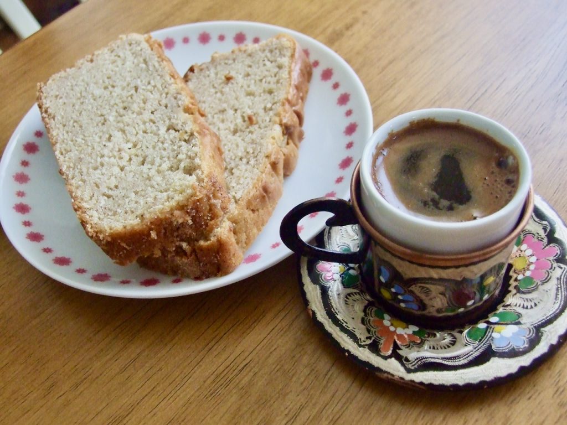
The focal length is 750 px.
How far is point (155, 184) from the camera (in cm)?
31.3
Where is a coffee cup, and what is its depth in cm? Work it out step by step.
Location: (421, 241)
Edges: (302, 255), (530, 168)
Size in pixels = sqrt((530 - 302)^2 + (255 - 168)^2) = 244 px
Real size: about 8.2 cm
Distance from the camera = focal length * real size / size in pixels = 750 * 8.2 / 244 = 25.2 cm
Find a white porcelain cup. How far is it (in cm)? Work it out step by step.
Location: (438, 229)
Edges: (361, 201), (530, 184)
Size in pixels = sqrt((530 - 361)^2 + (201 - 184)^2) = 170 px
Real size: about 5.5 cm
Distance from the camera = focal length * real size / size in pixels = 750 * 5.5 / 170 = 24.3 cm
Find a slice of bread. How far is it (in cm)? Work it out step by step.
Location: (248, 145)
Edges: (209, 276), (277, 36)
Size in pixels = sqrt((277 - 209)^2 + (276 - 36)^2) = 249 px
Real size: about 11.5 cm
Distance from the camera = focal length * real size / size in pixels = 750 * 11.5 / 249 = 34.6 cm
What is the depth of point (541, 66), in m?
0.356
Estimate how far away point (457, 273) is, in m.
0.246
